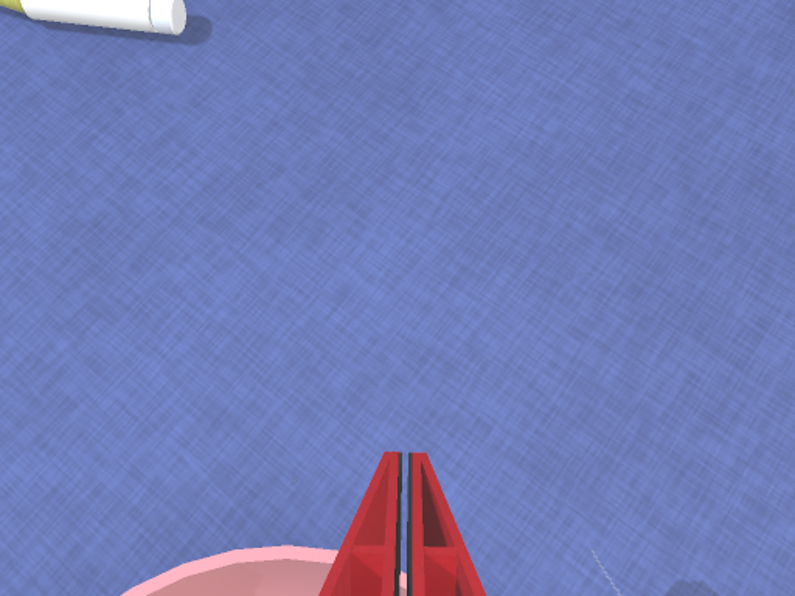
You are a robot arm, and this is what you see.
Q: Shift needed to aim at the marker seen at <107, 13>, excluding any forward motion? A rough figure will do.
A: Left 118 mm, then up 96 mm
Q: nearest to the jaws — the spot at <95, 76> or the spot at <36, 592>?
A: The spot at <36, 592>
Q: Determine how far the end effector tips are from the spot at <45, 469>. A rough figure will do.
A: ~145 mm
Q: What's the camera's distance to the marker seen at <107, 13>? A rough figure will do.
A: ~256 mm
